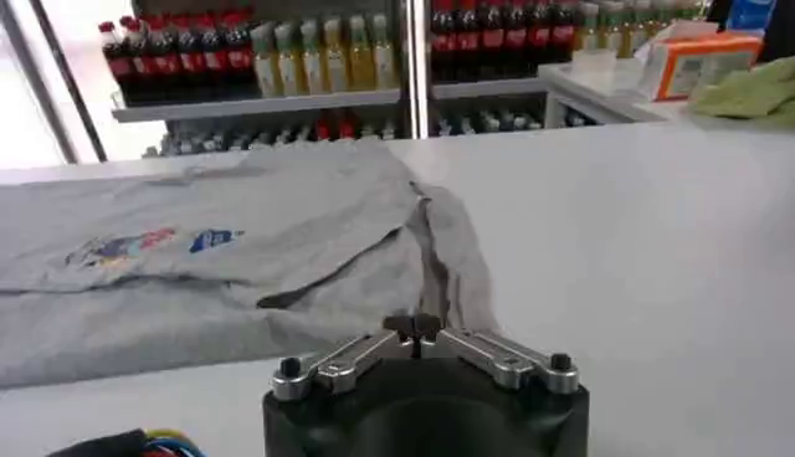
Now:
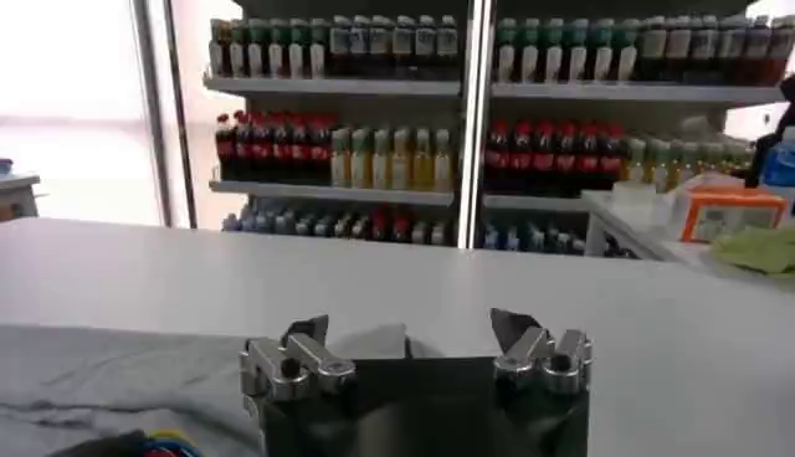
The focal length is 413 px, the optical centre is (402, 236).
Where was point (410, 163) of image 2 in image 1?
[347, 58]
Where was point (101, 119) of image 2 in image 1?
out of view
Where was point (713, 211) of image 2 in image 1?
[691, 61]
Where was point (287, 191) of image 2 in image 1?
[210, 110]
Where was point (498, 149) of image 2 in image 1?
[443, 31]
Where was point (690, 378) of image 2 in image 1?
[725, 231]
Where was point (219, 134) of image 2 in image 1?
[107, 49]
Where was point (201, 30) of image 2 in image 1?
out of view
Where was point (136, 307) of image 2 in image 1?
[39, 261]
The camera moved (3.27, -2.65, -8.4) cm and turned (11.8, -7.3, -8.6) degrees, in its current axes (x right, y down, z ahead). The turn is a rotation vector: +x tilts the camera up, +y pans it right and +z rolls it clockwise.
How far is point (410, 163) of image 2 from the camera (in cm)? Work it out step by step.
Match in image 1: (347, 58)
Lens distortion: small
Without the rotation = (347, 58) rotated by (-11.8, 7.3, 8.6) degrees = (421, 150)
Parallax in y = 150 - 163 = -13 px
Pixels from centre = 150 - 236 = -86 px
Depth = (focal length × move down - pixels from centre × move ahead) / parallax = (413 × (-2.65) - (-86) × (-8.4)) / (-13) = (-1094.45 - 722.4) / (-13) = -1816.85 / (-13) = 139.8 cm
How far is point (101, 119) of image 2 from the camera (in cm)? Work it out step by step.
Match in image 1: out of view, so can't triangulate
Depth by eye ≈ 216.0 cm
